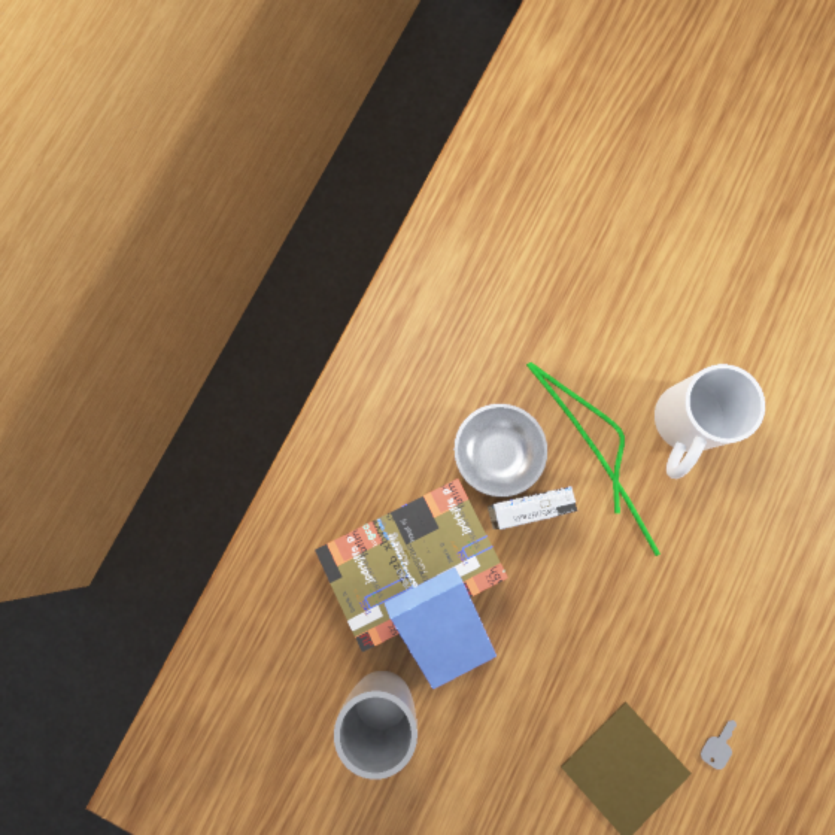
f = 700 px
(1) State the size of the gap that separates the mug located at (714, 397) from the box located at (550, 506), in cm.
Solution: 9.0 centimeters
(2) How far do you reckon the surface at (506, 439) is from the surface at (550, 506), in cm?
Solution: 8.7 centimeters
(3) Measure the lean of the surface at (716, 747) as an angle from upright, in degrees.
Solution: 89°
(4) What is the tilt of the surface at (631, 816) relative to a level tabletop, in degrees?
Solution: 0°
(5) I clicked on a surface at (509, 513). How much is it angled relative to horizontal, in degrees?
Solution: 0°
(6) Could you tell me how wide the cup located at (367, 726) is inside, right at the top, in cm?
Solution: 5.4 centimeters
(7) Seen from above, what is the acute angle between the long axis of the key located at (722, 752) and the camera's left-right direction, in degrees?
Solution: 56°
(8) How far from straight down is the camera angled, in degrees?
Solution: 9°
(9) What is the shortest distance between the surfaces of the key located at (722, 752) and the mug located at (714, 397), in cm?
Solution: 22.2 centimeters
